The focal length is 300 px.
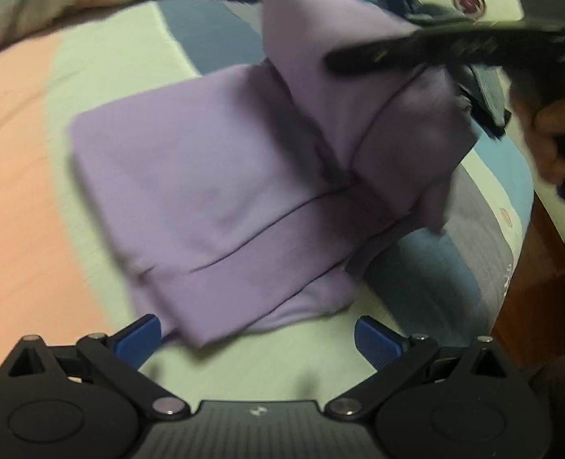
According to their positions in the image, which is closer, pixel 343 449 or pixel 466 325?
pixel 343 449

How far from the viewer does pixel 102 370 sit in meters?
0.07

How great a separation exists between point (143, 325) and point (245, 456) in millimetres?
79

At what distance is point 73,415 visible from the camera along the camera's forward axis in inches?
1.72

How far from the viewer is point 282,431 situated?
52 millimetres

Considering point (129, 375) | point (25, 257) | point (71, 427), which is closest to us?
point (71, 427)

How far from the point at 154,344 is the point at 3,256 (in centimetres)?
13.9

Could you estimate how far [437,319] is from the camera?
24.2 centimetres

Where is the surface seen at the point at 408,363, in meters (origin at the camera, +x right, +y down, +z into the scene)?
(0.038, 0.039, 0.077)

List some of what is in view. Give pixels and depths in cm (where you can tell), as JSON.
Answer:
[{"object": "striped bedsheet", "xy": [6, 206], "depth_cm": 14.8}, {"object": "lilac garment", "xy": [205, 190]}]

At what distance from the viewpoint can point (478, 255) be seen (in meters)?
0.29

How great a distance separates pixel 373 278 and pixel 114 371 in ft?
0.70

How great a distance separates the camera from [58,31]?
0.873 ft

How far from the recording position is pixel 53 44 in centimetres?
24.6

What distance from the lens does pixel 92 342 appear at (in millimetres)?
78

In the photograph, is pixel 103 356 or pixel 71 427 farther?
pixel 103 356

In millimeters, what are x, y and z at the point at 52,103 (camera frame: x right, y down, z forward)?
(-211, -123, 200)
